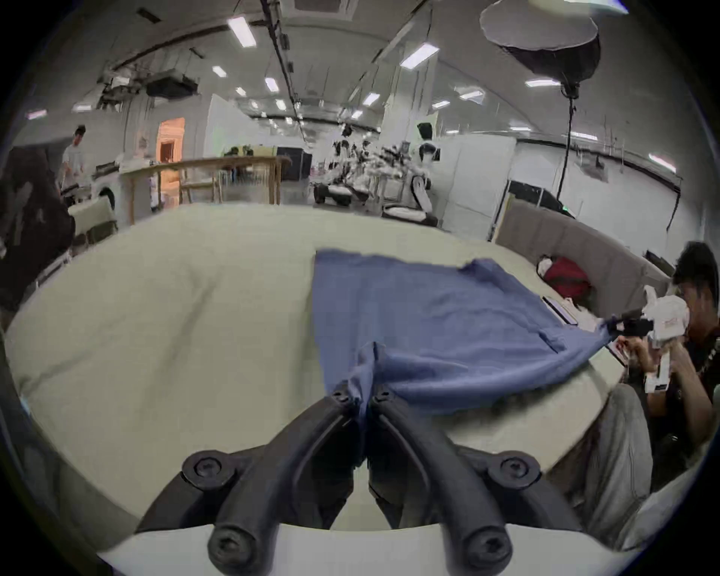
So which is further, the spot at pixel x=491, y=193 or the spot at pixel x=517, y=336? The spot at pixel x=491, y=193.
So which is further, the spot at pixel x=545, y=239 or the spot at pixel x=466, y=144? The spot at pixel x=466, y=144.
So which is further, the spot at pixel x=187, y=333 or the spot at pixel x=537, y=200? The spot at pixel x=537, y=200.
i need the depth for the spot at pixel x=475, y=180 2.59 m.
